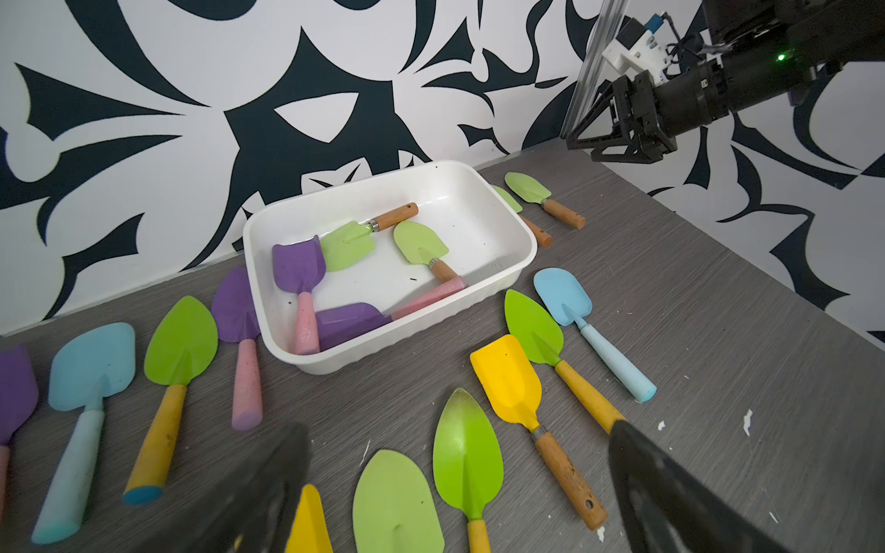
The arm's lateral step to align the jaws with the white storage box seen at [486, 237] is 6 centimetres right.
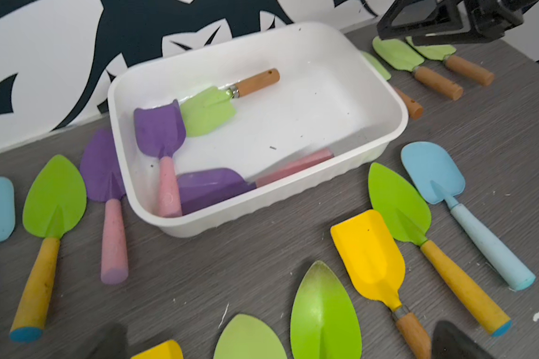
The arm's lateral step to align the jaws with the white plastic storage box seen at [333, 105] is 10 centimetres right.
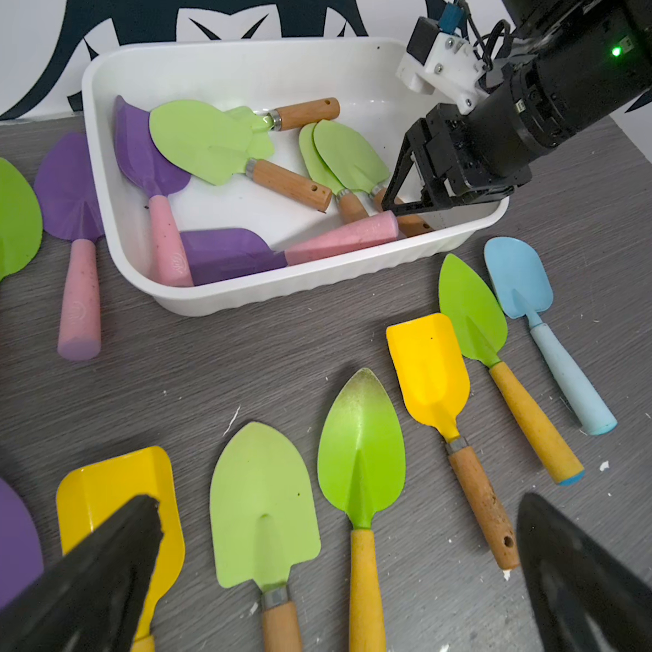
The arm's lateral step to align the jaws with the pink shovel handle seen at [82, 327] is 18 centimetres left.
